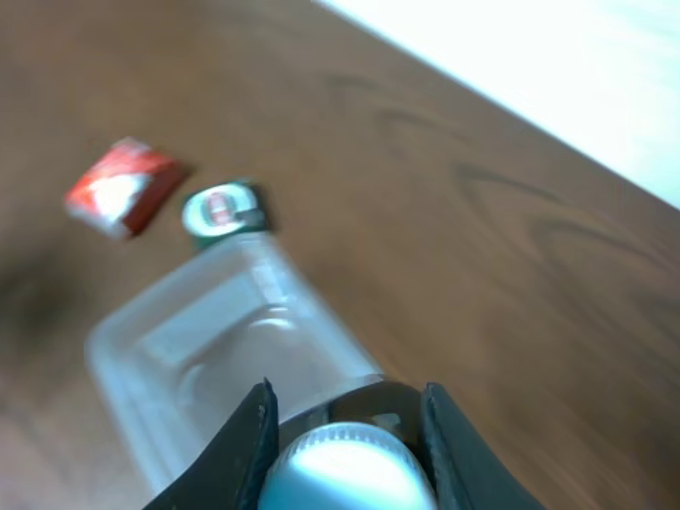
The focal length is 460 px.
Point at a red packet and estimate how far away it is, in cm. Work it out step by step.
Position in the image: (118, 196)
Edge pixels: (95, 165), (155, 213)
Size in the image = sqrt((155 - 95)^2 + (213 - 165)^2) = 77 px
Real size ≈ 7.5 cm
Depth = focal length * real size / size in the image = 460 * 7.5 / 77 = 44.8 cm
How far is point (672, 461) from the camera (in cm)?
32.0
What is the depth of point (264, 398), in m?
0.084
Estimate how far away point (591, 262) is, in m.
0.402
